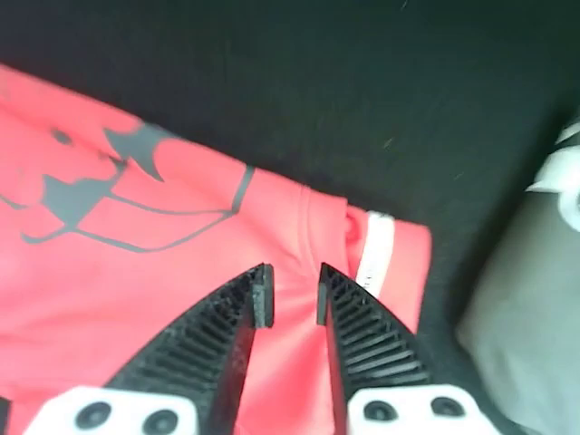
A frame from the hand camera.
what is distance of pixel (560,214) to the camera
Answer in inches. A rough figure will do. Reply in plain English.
The depth of pixel (560,214) is 7 inches.
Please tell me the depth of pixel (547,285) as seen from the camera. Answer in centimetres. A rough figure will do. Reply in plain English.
The distance between the lens and pixel (547,285) is 18 centimetres.
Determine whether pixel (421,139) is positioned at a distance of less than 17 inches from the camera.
yes
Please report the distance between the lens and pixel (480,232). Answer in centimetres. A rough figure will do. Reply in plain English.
Relative to the camera, pixel (480,232) sits at a depth of 21 centimetres.
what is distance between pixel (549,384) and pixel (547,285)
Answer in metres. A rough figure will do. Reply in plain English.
A straight line from pixel (549,384) to pixel (547,285) would be 0.05 metres long.
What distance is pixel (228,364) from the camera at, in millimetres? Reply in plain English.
Pixel (228,364) sits 94 millimetres from the camera.
